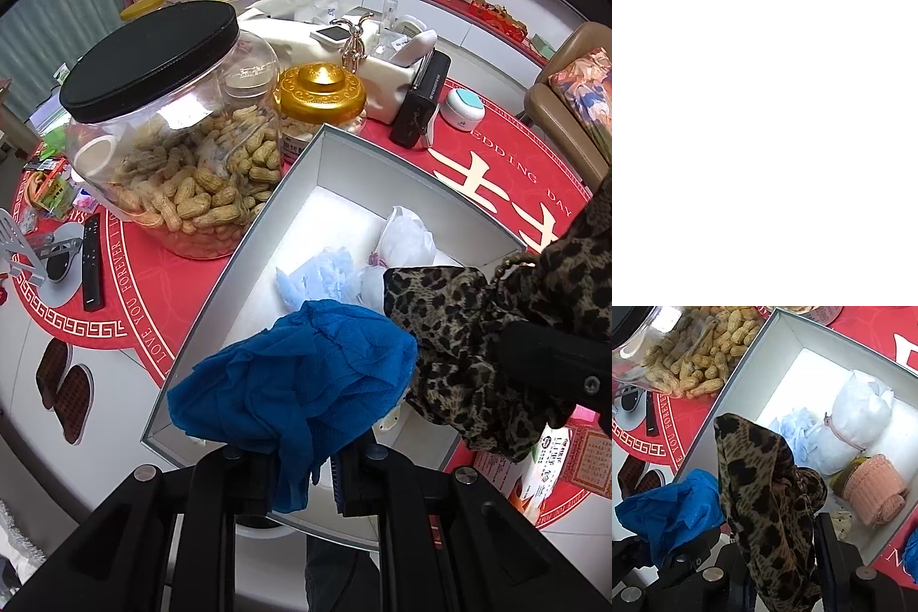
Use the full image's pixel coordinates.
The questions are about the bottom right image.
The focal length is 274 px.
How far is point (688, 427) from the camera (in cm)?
39.0
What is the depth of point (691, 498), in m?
0.16
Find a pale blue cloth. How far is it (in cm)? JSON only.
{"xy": [799, 435], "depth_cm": 29.2}
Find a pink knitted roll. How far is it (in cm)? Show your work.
Position in the image: (876, 490)
Endpoints: (853, 510), (898, 473)
Apparent size = sqrt((898 - 853)^2 + (510 - 473)^2) = 58 px
Actual size ≈ 5.7 cm
Distance from the camera = focal length * actual size / apparent size = 274 * 5.7 / 58 = 26.9 cm
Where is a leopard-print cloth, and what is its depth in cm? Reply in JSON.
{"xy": [770, 501], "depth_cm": 7.3}
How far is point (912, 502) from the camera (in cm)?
20.5
